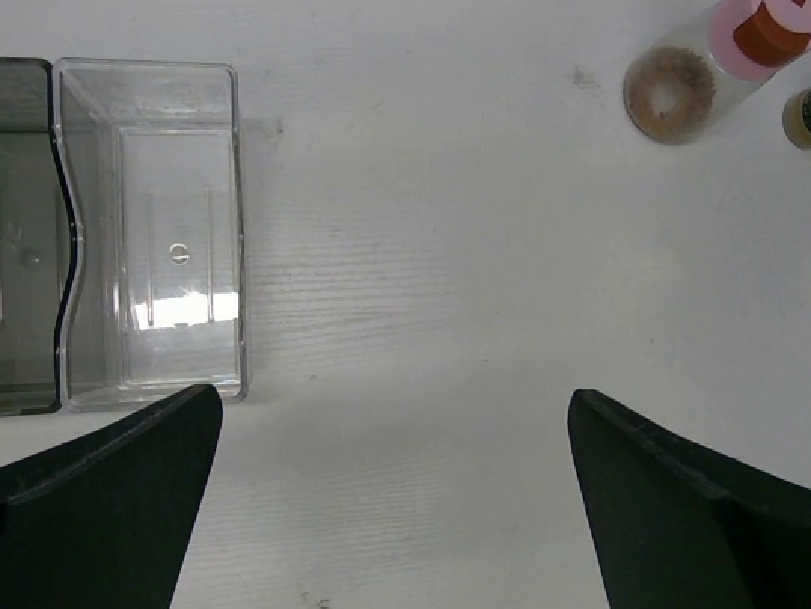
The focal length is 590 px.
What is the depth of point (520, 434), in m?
0.355
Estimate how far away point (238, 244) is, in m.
0.319
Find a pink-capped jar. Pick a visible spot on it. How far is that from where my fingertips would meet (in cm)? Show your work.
Where the fingertips would meet: pixel (394, 399), depth ≈ 14.9 cm
Pink-capped jar: pixel (712, 62), depth ≈ 30.6 cm
Forward = object depth - fingertip depth = 30.6 - 14.9 = 15.7 cm
Right of the fingertips ≈ 16.1 cm
Down from the fingertips ≈ -15.9 cm
Straight-line distance = sqrt(forward^2 + right^2 + down^2) = sqrt(15.7^2 + 16.1^2 + (-15.9)^2) = 27.5 cm
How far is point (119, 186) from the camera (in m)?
0.324
